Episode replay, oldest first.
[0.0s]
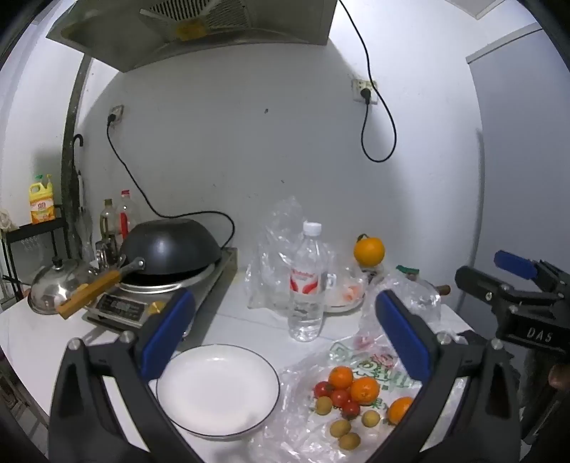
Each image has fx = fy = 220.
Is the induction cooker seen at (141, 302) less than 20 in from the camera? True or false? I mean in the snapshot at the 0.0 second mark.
True
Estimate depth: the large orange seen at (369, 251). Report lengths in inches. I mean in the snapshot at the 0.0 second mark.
23.5 in
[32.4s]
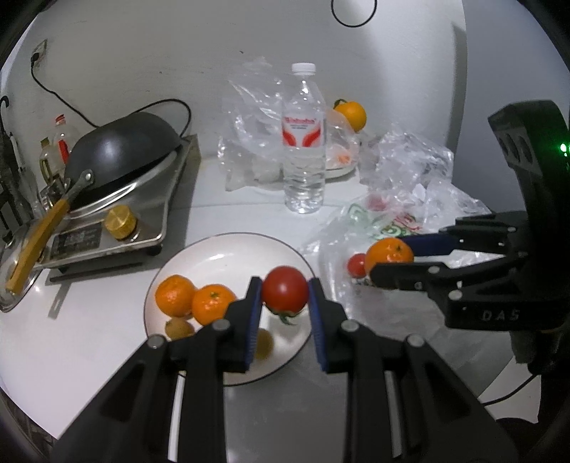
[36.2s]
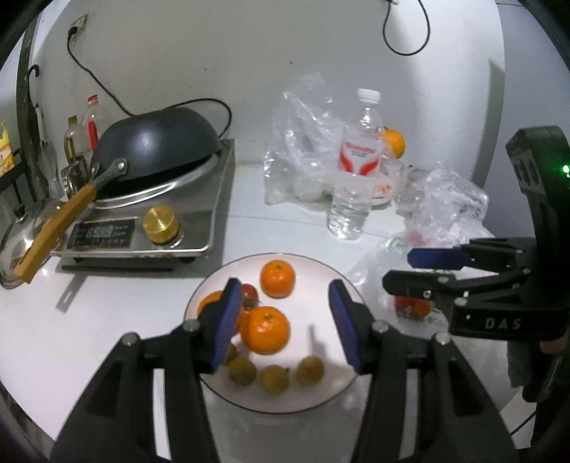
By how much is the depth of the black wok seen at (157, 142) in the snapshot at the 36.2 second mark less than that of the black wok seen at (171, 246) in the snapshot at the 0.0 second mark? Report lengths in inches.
6.6 in
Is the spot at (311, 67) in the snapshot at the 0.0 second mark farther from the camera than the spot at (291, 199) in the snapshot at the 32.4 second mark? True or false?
True
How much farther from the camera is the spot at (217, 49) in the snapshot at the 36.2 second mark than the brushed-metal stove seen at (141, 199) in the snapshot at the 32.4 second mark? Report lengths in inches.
5.9 in
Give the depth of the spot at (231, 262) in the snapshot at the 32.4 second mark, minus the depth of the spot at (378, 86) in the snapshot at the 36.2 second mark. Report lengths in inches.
-9.3 in
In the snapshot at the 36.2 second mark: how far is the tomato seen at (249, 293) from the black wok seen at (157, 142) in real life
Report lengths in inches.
11.1 in
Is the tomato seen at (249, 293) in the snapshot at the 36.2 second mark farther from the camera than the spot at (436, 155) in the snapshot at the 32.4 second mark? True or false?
False
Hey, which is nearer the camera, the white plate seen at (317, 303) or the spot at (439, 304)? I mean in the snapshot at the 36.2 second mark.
The spot at (439, 304)
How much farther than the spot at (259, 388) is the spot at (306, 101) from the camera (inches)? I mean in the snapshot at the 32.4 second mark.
3.8 in
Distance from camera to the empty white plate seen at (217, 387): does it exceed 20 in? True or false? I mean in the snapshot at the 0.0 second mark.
False
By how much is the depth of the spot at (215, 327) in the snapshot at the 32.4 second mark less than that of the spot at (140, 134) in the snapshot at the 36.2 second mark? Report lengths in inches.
8.1 in
